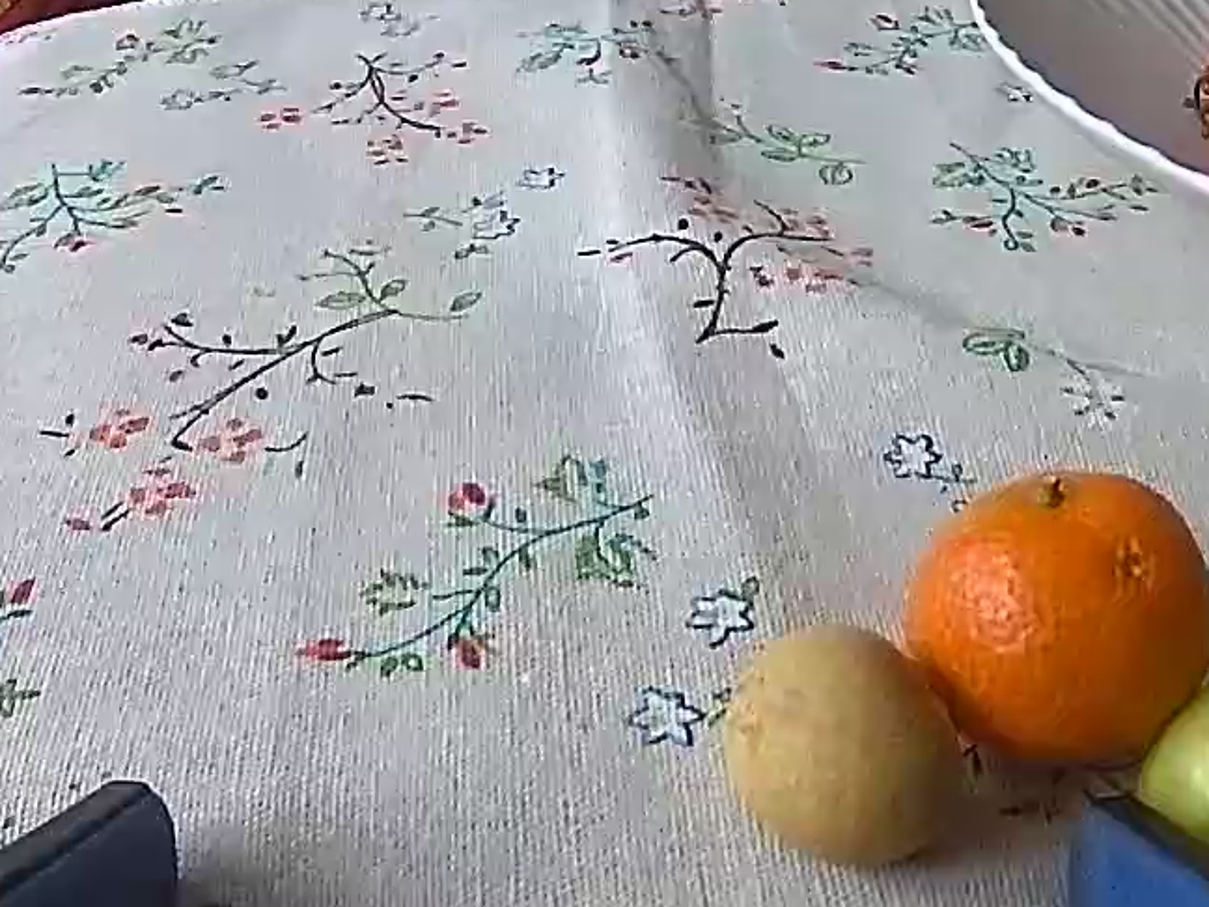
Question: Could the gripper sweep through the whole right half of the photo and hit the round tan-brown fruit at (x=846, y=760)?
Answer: yes

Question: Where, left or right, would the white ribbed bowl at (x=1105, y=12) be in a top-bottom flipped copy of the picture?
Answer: right

